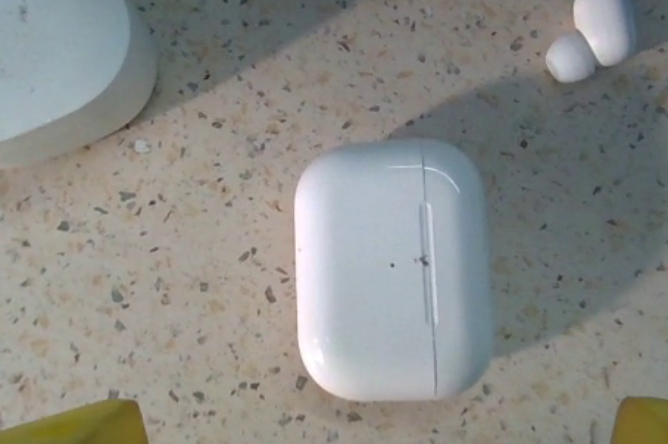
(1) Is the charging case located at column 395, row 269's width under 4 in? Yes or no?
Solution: Yes
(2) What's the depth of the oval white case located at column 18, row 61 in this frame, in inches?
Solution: Looks like 5.0 in.
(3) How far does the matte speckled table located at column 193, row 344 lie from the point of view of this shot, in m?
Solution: It's about 0.143 m away.
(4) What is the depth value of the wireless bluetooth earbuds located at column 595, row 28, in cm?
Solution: Close to 14.1 cm.
